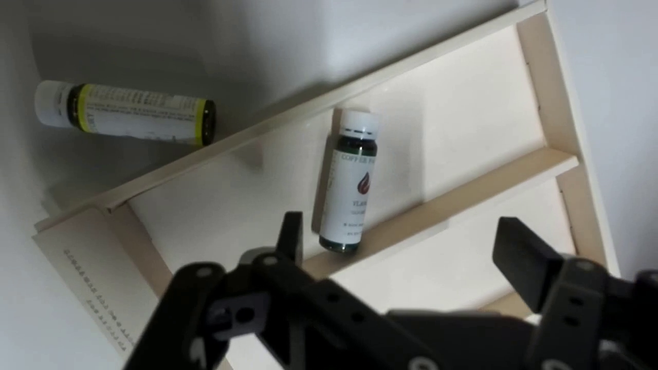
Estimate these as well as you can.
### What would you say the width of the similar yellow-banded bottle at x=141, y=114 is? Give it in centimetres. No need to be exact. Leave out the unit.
2

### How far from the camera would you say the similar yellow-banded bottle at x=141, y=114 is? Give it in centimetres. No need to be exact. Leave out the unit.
18

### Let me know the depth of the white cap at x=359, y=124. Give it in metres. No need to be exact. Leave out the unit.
0.20

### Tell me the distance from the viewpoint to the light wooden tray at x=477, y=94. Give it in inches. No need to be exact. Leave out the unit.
9

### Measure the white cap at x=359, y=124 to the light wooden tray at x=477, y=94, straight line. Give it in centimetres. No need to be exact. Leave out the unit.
7

